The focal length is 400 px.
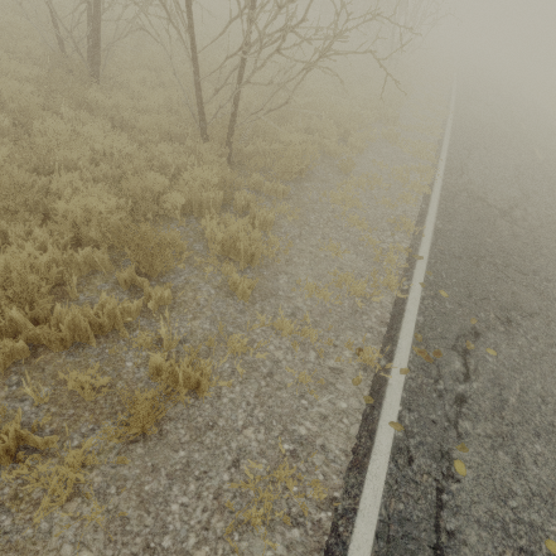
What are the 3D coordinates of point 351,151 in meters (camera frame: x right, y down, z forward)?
(1.94, -3.31, 10.21)

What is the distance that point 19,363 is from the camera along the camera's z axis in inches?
155

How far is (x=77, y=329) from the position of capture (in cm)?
416

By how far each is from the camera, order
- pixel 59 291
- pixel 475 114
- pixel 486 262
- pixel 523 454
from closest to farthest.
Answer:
pixel 523 454
pixel 59 291
pixel 486 262
pixel 475 114

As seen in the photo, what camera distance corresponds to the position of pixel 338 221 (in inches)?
287

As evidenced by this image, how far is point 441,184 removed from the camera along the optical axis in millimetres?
9628

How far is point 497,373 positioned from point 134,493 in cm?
417

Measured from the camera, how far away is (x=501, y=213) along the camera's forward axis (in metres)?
8.95

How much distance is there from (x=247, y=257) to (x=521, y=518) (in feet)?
13.7

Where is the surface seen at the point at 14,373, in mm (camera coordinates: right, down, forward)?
(-2284, 824, 3855)

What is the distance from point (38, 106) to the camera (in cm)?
755

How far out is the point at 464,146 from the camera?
12.8 meters

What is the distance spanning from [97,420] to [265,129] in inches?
284

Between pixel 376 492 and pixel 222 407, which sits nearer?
pixel 376 492

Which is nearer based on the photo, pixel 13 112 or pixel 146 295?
pixel 146 295

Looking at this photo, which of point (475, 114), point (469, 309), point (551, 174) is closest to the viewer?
point (469, 309)

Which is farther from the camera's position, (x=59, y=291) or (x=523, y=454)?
(x=59, y=291)

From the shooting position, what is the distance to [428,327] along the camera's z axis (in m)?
5.33

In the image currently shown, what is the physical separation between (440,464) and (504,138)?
15.7 m

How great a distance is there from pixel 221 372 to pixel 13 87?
6.45 m

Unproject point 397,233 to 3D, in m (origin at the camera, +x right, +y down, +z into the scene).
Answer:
(2.30, -0.85, 7.42)

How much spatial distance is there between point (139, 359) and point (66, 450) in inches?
38.7

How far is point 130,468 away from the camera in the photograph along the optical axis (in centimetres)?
345
